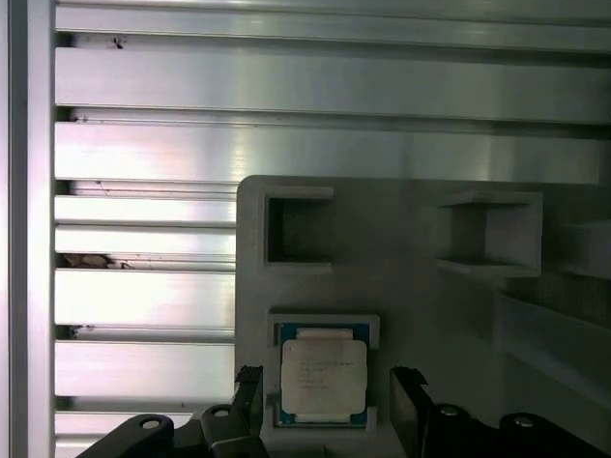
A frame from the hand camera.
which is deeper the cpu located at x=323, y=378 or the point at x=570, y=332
Probably the cpu located at x=323, y=378.
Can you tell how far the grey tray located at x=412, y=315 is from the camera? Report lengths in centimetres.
The grey tray located at x=412, y=315 sits about 20.6 centimetres away.
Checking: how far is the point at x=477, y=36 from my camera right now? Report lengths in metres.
That's 0.209 metres.
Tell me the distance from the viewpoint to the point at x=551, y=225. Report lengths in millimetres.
Its depth is about 207 millimetres.
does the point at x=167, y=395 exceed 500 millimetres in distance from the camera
No
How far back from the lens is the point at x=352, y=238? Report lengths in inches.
That's 8.0 inches.
